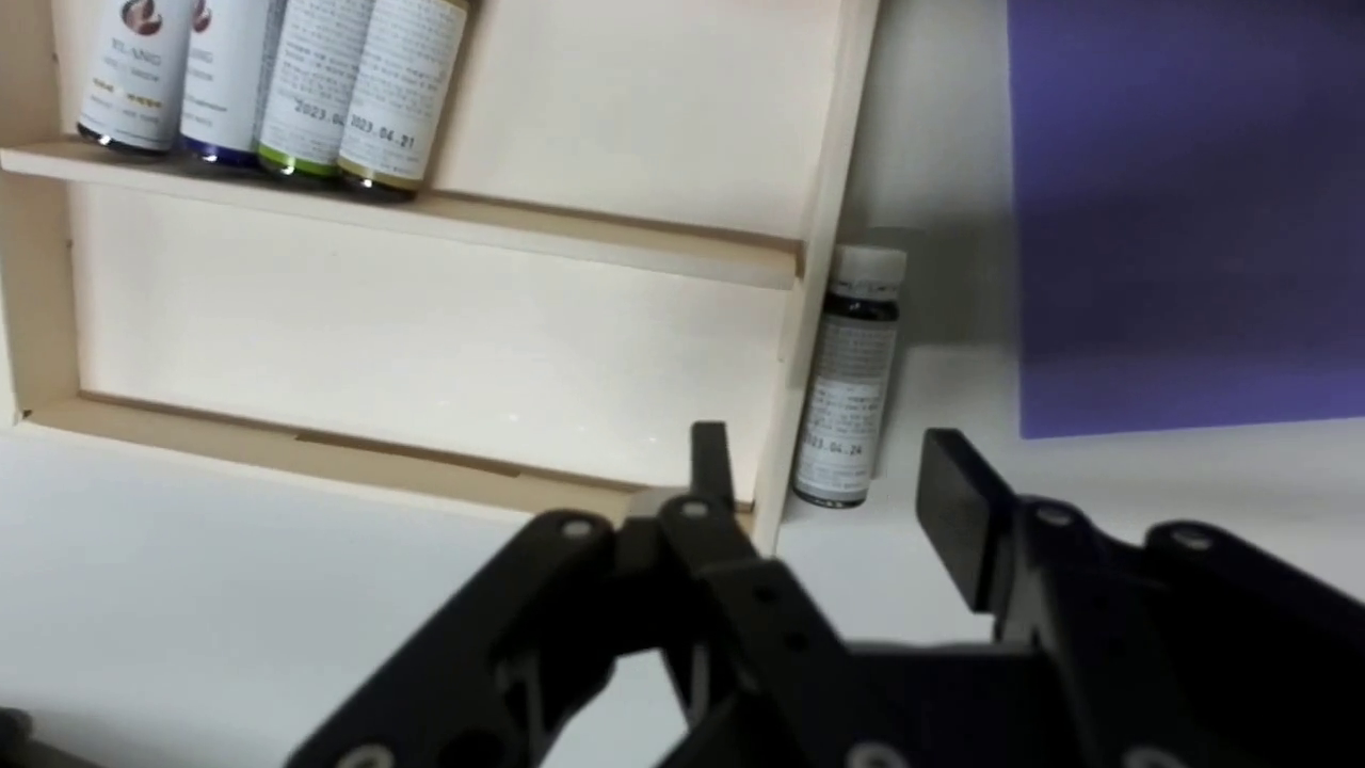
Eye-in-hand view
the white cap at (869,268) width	2.1 cm
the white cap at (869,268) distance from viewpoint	22.0 cm
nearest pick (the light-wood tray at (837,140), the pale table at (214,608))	the light-wood tray
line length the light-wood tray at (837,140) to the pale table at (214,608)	27.8 cm
